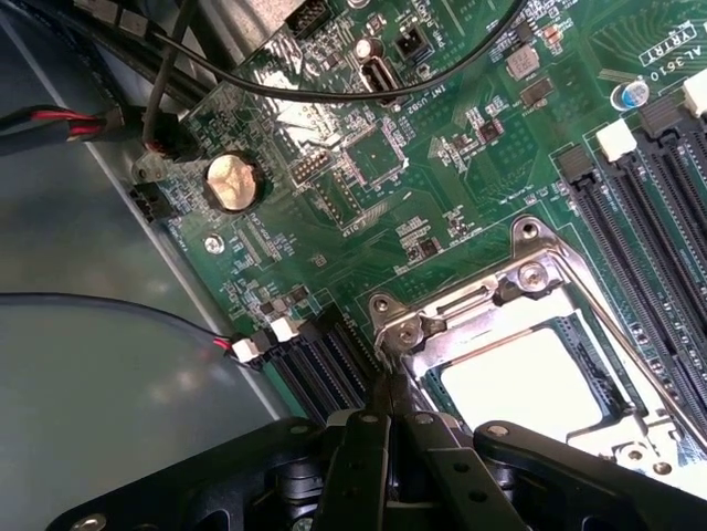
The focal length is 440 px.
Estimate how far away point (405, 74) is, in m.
0.134
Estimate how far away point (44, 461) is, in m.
0.110
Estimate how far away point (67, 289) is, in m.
0.135
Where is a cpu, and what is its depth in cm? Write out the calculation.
Location: (527, 376)
Opposite edges: (469, 425), (576, 364)
Size in the image = sqrt((576 - 469)^2 + (425 - 364)^2) = 123 px
True size ≈ 4.2 cm
Depth = focal length * true size / size in the image = 440 * 4.2 / 123 = 15.0 cm
